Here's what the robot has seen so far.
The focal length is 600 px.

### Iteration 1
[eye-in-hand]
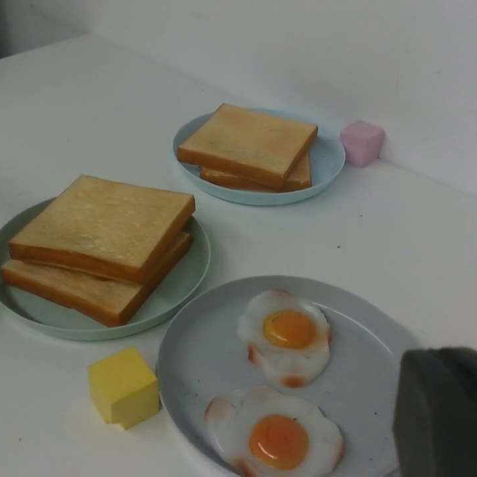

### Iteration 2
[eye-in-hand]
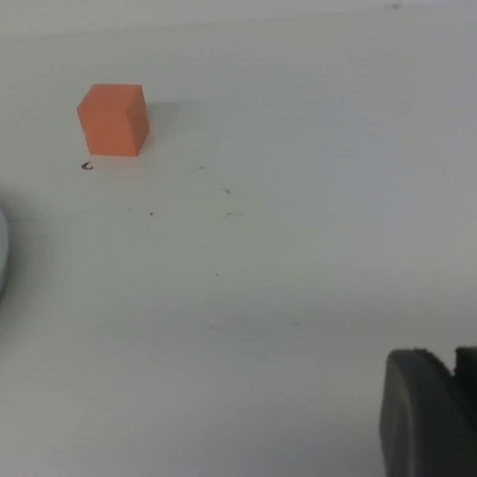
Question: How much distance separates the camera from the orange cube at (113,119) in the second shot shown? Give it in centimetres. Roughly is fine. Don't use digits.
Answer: thirty-nine centimetres

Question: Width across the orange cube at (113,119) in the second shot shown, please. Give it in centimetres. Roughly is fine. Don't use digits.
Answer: five centimetres

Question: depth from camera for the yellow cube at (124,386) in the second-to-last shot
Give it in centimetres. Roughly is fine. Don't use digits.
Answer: thirty-eight centimetres

